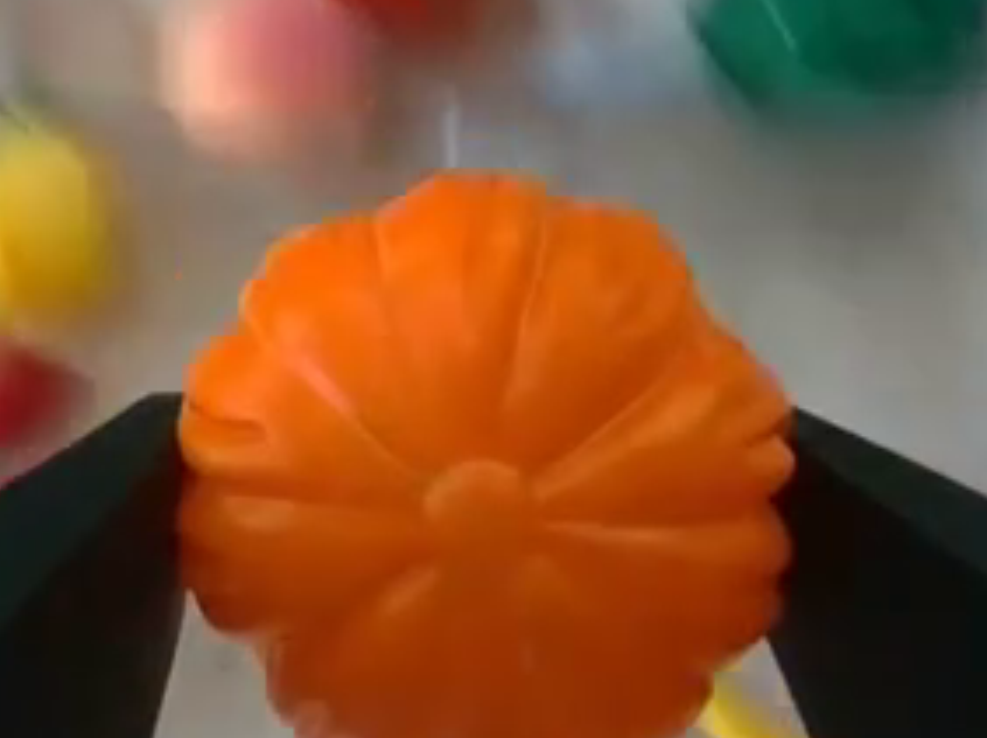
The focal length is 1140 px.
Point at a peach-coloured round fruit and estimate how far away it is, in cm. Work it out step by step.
Pixel: (267, 75)
Endpoints: (162, 64), (369, 64)
Size in pixels = 369 - 162 = 207 px
Physical size ≈ 5.4 cm
Distance = focal length * physical size / size in pixels = 1140 * 5.4 / 207 = 29.7 cm
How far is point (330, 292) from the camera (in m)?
0.092
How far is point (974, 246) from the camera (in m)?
0.252
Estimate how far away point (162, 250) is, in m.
0.321
